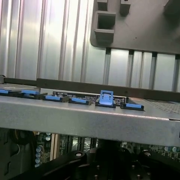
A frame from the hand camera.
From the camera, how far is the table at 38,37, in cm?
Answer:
26.5 cm.
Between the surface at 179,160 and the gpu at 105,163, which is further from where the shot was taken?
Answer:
The surface at 179,160.
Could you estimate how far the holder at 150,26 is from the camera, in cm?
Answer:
23.8 cm.
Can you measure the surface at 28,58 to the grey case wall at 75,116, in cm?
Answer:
21.6 cm.
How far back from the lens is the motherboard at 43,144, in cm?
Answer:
24.8 cm.
